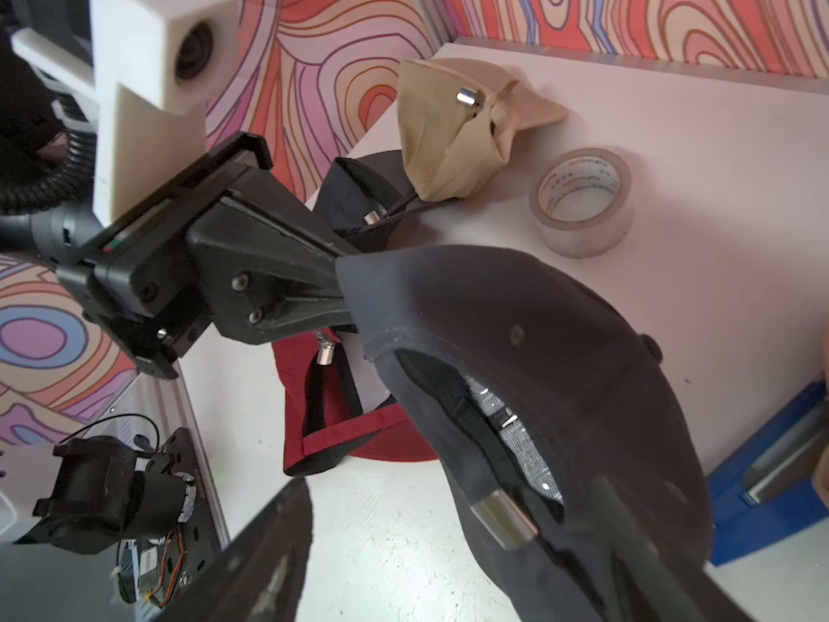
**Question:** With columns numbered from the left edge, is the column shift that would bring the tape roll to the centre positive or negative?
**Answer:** negative

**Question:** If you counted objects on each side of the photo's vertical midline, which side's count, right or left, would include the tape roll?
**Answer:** right

